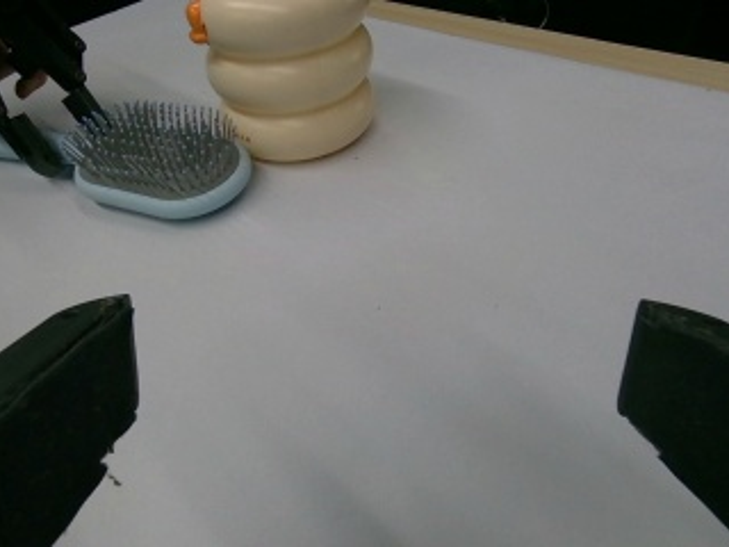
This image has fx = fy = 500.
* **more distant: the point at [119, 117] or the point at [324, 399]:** the point at [119, 117]
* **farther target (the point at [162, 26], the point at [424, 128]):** the point at [162, 26]
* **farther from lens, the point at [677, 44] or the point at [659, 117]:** the point at [677, 44]
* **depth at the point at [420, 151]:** 31.3 cm
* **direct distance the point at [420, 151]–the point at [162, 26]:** 38.4 cm
